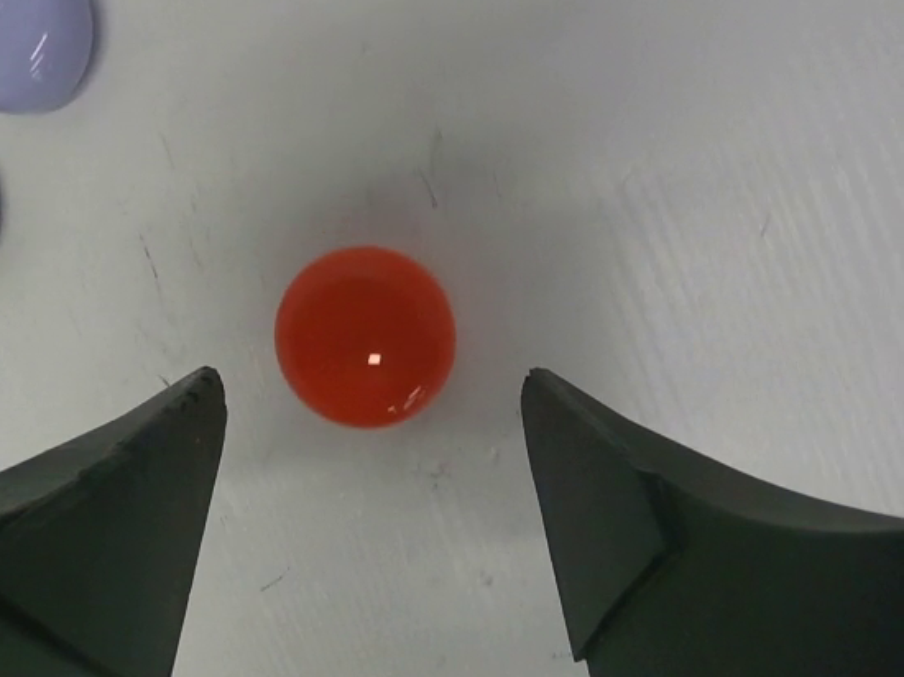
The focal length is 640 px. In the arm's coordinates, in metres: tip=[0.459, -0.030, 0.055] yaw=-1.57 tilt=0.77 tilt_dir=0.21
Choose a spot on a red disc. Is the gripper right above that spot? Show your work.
Red disc: at (365, 319)
Spot straight below the gripper: (388, 367)
Gap right in the image ≈ -0.006 m
Gap up in the image ≈ 0.013 m
Image right, in the arm's axes = (cos(yaw), sin(yaw)) = (cos(-1.57), sin(-1.57)) = (0.001, -1.000)
Image up, in the arm's axes = (-sin(yaw), cos(yaw)) = (1.000, 0.001)
Move = gap right * image right + gap up * image up = -0.006 * (0.001, -1.000) + 0.013 * (1.000, 0.001) = (0.013, 0.006) m
Target = tip + move = (0.459, -0.030) + (0.013, 0.006) = (0.472, -0.024) m
Length of the move = sqrt(0.013^2 + 0.006^2) = 0.014 m
Lined up (within 0.02 m)? 0.014 < 0.02, so yes
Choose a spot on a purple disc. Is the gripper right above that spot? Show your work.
Purple disc: at (7, 15)
Spot straight below the gripper: (388, 367)
Gap right in the image ≈ -0.104 m
Gap up in the image ≈ 0.093 m
Image right, in the arm's axes = (cos(yaw), sin(yaw)) = (cos(-1.57), sin(-1.57)) = (0.001, -1.000)
Image up, in the arm's axes = (-sin(yaw), cos(yaw)) = (1.000, 0.001)
Move = gap right * image right + gap up * image up = -0.104 * (0.001, -1.000) + 0.093 * (1.000, 0.001) = (0.093, 0.104) m
Target = tip + move = (0.459, -0.030) + (0.093, 0.104) = (0.552, 0.074) m
Length of the move = sqrt(0.093^2 + 0.104^2) = 0.140 m
Lined up (within 0.02 m)? 0.140 >= 0.02, so no
